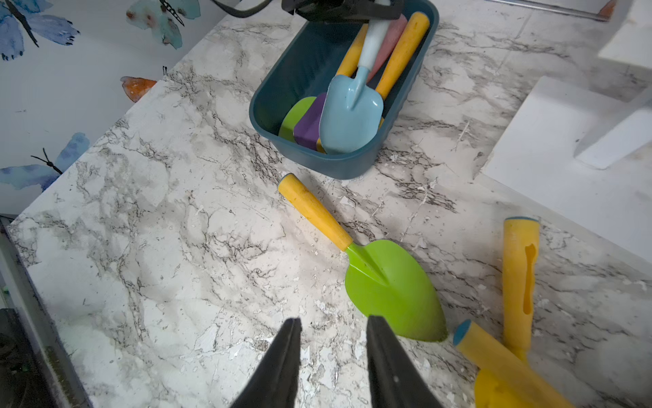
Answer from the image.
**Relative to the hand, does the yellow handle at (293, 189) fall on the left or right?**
left

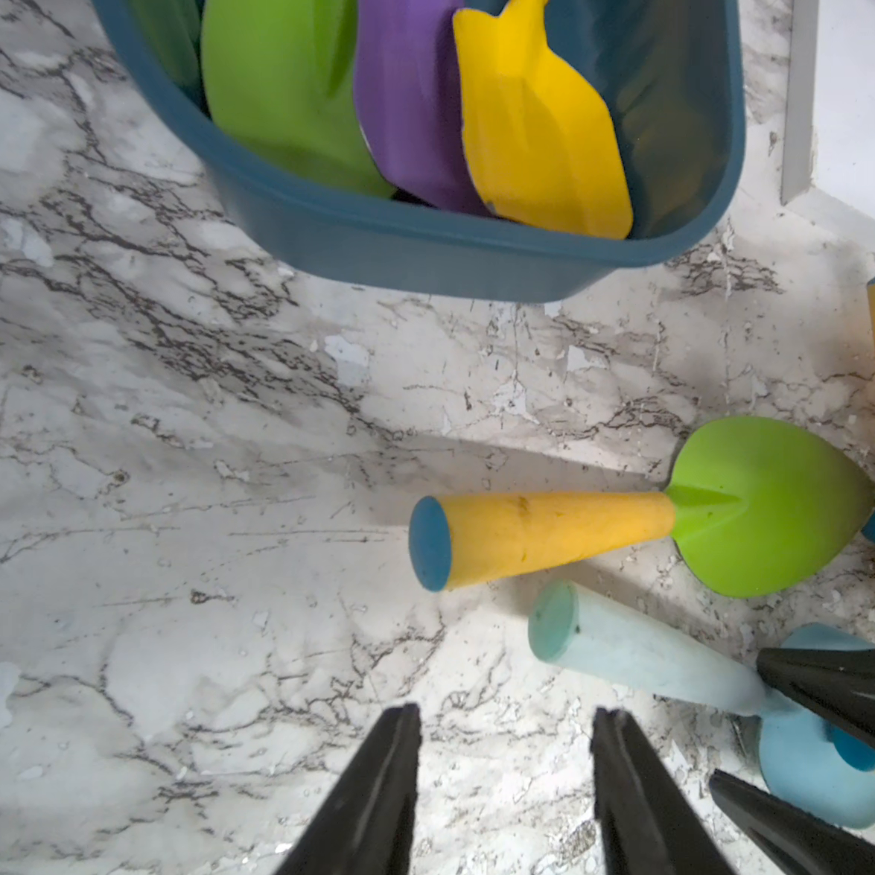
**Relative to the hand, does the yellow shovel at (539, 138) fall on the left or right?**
right

